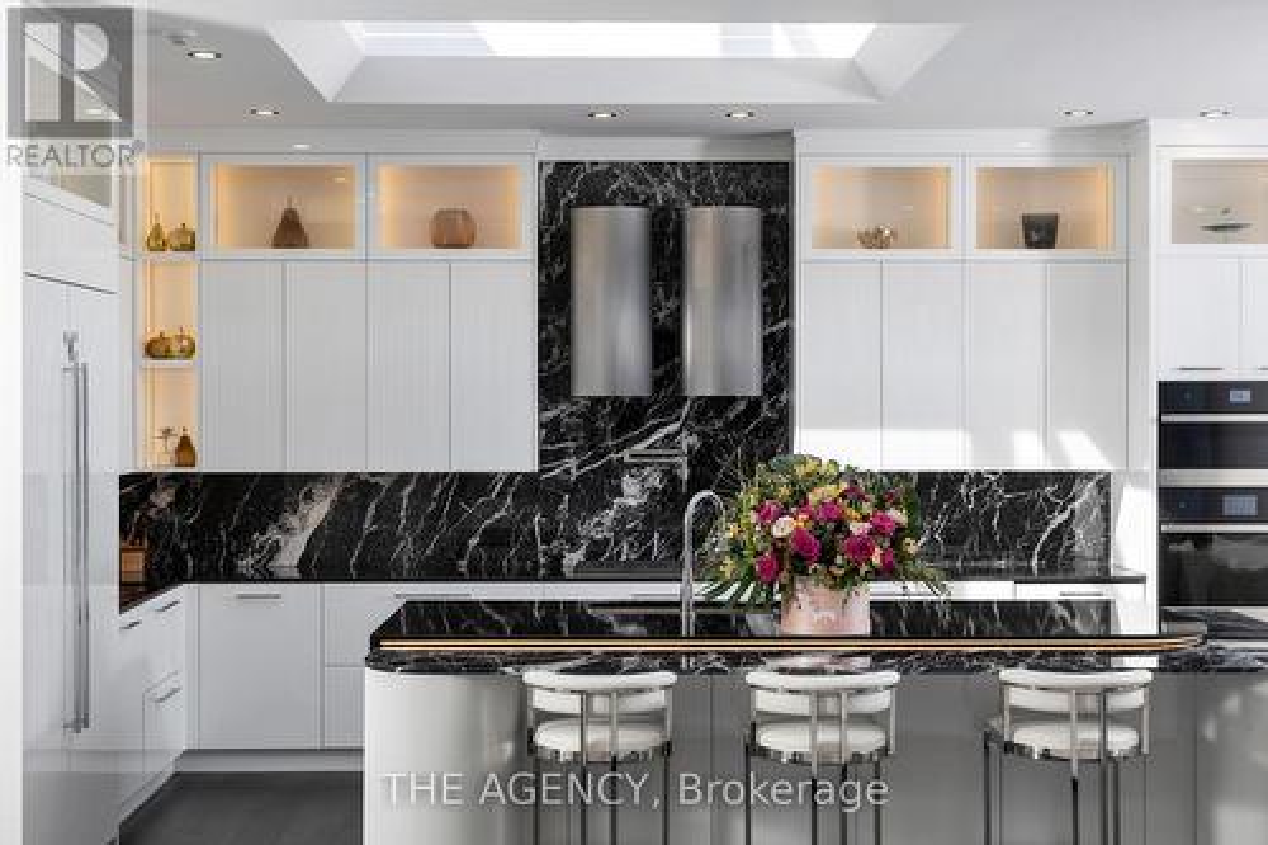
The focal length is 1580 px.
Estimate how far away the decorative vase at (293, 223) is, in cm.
700.4
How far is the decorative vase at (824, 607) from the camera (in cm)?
466.4
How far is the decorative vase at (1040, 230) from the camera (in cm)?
696.5
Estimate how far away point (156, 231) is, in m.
6.94
